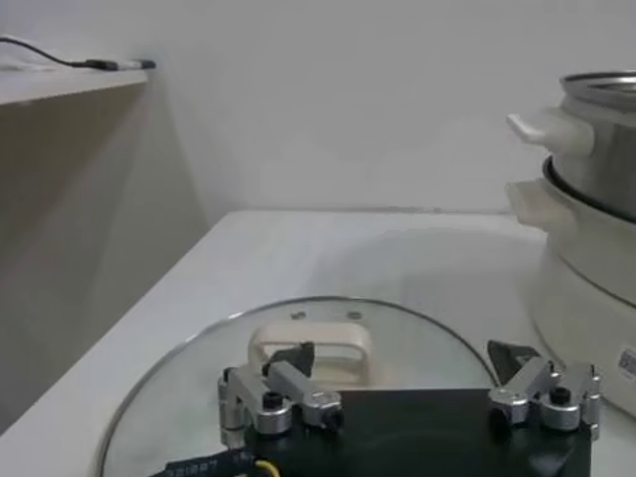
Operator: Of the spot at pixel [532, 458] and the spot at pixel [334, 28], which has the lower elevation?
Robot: It's the spot at pixel [532, 458].
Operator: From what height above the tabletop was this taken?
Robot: It's 25.4 centimeters up.
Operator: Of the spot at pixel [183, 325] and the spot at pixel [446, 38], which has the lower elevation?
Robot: The spot at pixel [183, 325] is lower.
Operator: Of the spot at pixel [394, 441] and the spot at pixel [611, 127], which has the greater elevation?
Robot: It's the spot at pixel [611, 127].
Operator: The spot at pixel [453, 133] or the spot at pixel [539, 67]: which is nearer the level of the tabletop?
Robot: It's the spot at pixel [453, 133].
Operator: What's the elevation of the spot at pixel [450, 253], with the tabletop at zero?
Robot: Its height is 0.0 centimeters.
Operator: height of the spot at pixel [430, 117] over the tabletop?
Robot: It's 14.2 centimeters up.
